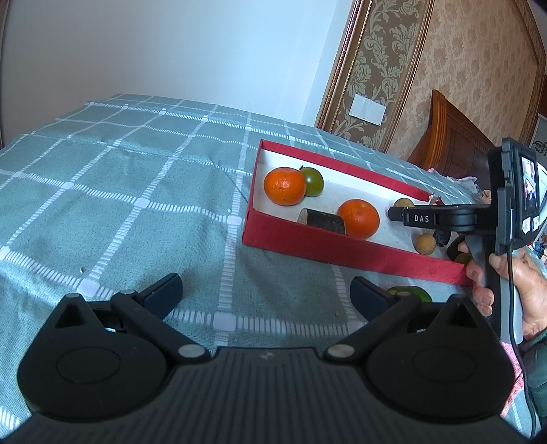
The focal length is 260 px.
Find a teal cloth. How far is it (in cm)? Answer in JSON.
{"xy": [126, 191], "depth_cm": 22.1}
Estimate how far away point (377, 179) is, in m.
0.369
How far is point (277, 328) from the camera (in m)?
0.149
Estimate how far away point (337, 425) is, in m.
0.035
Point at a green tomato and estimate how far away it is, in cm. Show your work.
Position in the image: (314, 179)
Edges: (309, 167), (316, 196)
Size in the image = sqrt((316 - 309)^2 + (196 - 167)^2) = 30 px
Physical size: about 3.5 cm
Depth = focal length * physical size / size in the image = 260 * 3.5 / 30 = 30.3 cm
